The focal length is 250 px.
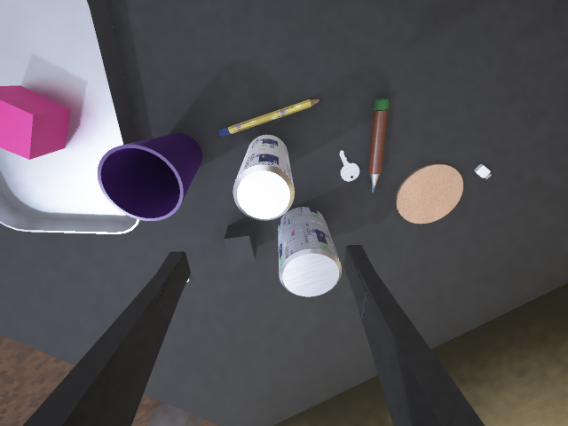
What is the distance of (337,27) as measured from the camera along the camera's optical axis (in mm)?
265

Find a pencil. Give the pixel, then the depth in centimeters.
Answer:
(268, 117), 29.8 centimeters

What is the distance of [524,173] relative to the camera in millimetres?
352

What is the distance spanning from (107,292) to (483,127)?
0.63 m

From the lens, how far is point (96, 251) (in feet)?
1.29

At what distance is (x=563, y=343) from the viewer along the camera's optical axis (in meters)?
0.41

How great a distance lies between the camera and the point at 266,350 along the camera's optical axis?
1.726ft

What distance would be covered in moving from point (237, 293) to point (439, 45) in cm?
45.4

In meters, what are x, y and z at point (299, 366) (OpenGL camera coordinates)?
(0.035, -0.347, -0.558)

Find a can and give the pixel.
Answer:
(264, 180)

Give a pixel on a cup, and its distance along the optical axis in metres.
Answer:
(149, 175), 0.286 metres

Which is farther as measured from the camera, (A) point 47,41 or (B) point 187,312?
(B) point 187,312

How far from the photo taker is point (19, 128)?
251mm

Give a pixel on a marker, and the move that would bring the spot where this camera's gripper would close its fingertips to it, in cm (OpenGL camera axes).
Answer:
(378, 139), offset (12.7, 11.6, -17.3)

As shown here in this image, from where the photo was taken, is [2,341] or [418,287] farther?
[2,341]

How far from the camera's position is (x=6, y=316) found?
17.87 inches

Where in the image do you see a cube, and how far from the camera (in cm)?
[31,122], 24.9 cm

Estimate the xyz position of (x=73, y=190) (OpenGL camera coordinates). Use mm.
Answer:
(-290, 31, -339)

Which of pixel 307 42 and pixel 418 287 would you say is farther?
pixel 418 287

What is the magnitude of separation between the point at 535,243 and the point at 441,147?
0.27 metres

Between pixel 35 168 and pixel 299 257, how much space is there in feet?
1.19

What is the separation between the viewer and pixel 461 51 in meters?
0.28

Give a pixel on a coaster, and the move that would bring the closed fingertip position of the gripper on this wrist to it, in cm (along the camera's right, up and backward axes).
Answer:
(429,193), offset (22.2, 5.3, -22.5)
